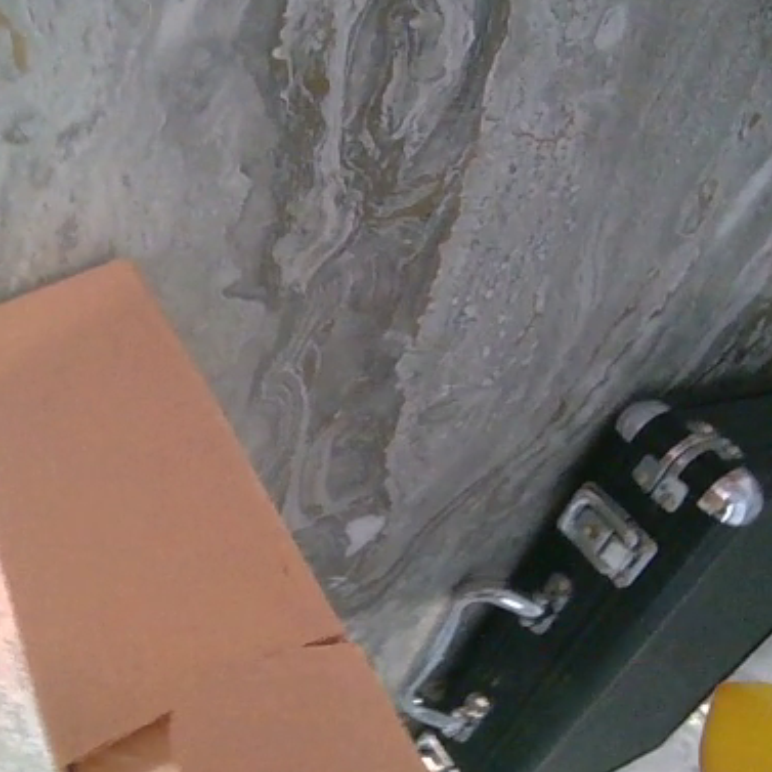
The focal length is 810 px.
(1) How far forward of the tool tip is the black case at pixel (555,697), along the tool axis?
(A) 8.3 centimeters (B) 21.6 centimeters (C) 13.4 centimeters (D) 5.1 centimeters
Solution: B
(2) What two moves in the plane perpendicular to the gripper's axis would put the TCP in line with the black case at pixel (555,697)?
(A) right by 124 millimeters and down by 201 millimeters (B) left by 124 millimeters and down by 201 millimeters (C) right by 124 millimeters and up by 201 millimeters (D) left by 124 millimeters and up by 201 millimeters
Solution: A
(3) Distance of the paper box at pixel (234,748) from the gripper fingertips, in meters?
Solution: 0.010 meters.
